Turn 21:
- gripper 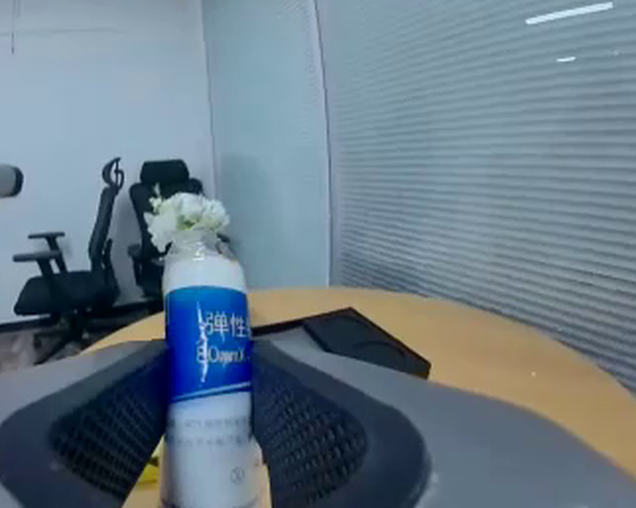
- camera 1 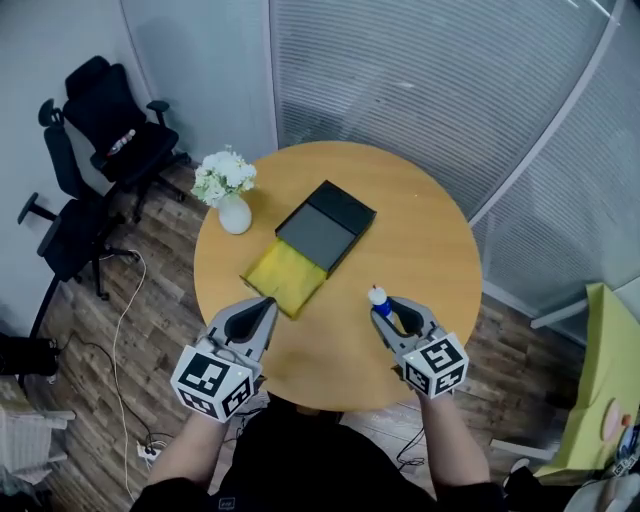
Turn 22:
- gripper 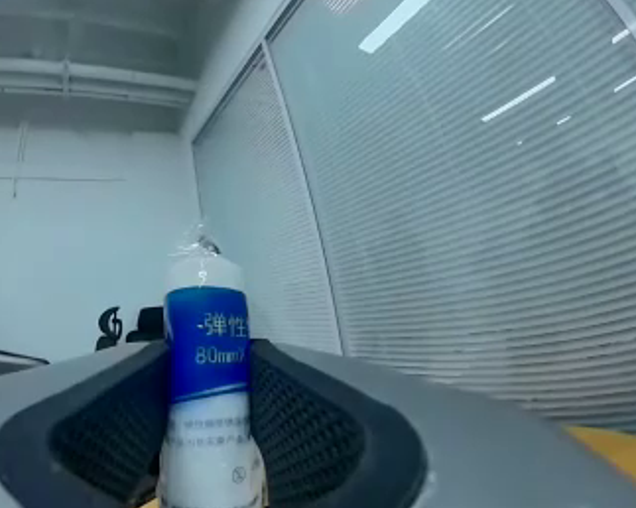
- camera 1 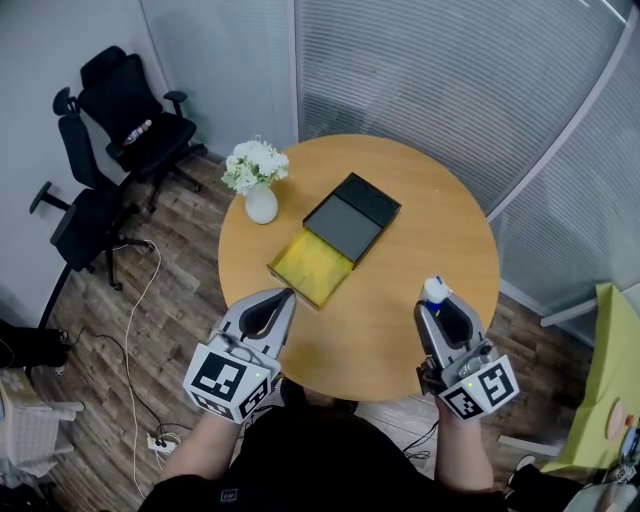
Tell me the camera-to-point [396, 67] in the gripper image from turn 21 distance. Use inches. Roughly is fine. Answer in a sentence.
That's 31 in.
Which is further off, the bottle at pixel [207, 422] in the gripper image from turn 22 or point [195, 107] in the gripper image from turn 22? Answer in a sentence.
My answer is point [195, 107] in the gripper image from turn 22.
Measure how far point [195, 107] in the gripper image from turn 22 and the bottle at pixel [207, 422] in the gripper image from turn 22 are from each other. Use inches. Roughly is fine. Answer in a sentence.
I get 92 in.
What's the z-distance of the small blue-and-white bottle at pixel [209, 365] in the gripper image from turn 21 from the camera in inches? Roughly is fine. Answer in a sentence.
It's roughly 4 in from the lens.
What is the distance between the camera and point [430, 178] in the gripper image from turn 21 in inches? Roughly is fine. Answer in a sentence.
Its depth is about 33 in.
